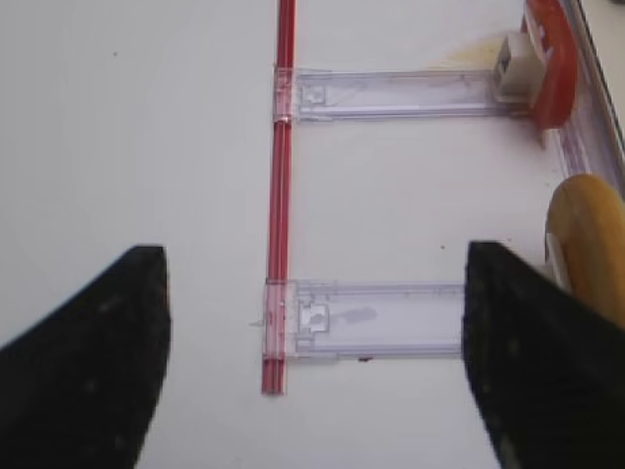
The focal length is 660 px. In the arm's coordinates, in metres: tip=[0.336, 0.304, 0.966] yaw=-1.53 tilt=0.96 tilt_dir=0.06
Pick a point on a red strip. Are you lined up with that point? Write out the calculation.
Red strip: pixel (281, 155)
Going straight down, the gripper lands at: (322, 463)
Gap right in the image ≈ -0.021 m
Gap up in the image ≈ 0.162 m
Image right, in the arm's axes = (cos(yaw), sin(yaw)) = (cos(-1.53), sin(-1.53)) = (0.041, -0.999)
Image up, in the arm's axes = (-sin(yaw), cos(yaw)) = (0.999, 0.041)
Move = gap right × image right + gap up × image up = -0.021 × (0.041, -0.999) + 0.162 × (0.999, 0.041) = (0.161, 0.028) m
New position = tip + move = (0.336, 0.304) + (0.161, 0.028) = (0.497, 0.332) m
Length of the move = √(0.161² + 0.028²) = 0.163 m
Lined up (within 0.02 m)? 0.163 ≥ 0.02, so no
